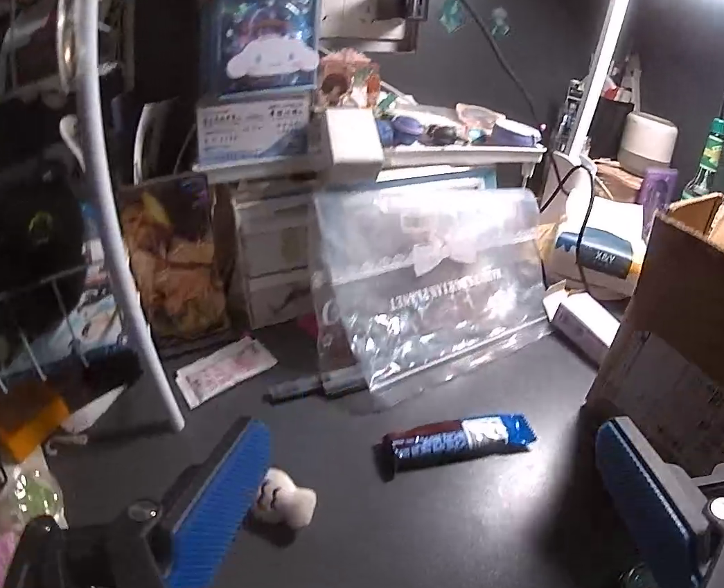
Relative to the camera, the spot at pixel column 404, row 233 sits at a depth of 0.352m.
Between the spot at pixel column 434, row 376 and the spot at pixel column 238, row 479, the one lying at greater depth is the spot at pixel column 434, row 376.
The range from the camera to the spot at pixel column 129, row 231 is 0.304m.
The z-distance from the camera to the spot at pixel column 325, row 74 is 0.364m.
